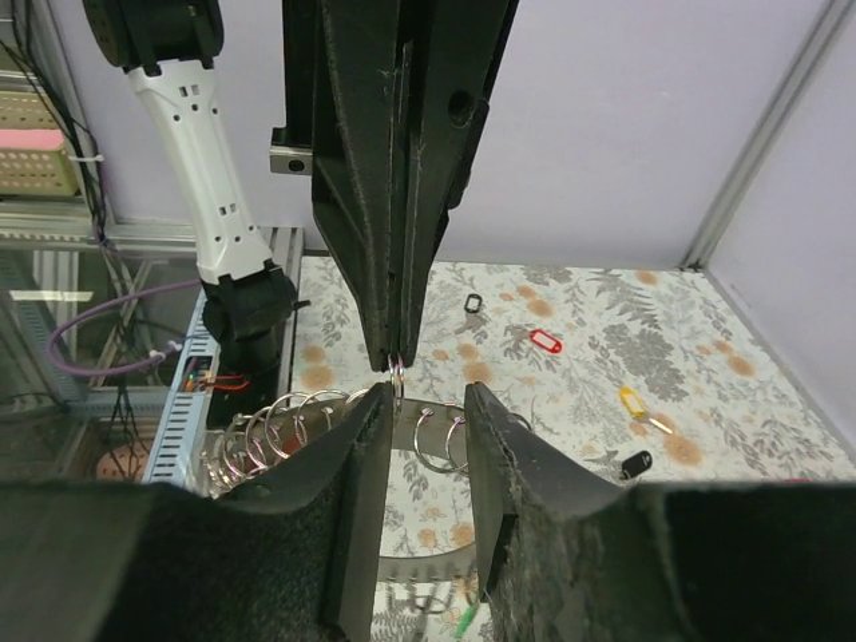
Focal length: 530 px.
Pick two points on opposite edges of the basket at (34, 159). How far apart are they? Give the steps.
Real span ≈ 10.6 cm
Edge pixels: (38, 130), (38, 194)
Apparent span = 194 − 130 = 64 px
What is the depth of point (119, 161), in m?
0.750
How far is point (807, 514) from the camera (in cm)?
3.3
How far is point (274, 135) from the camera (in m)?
0.201
